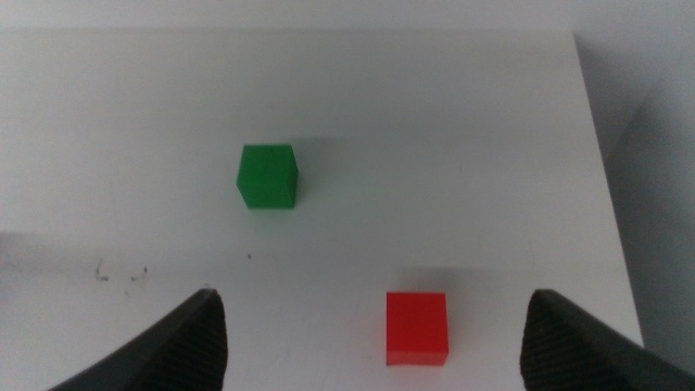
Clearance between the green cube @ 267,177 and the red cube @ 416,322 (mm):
138 millimetres
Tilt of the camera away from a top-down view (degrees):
30 deg
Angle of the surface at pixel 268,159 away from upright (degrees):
89 deg
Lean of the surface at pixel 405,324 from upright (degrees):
89 deg
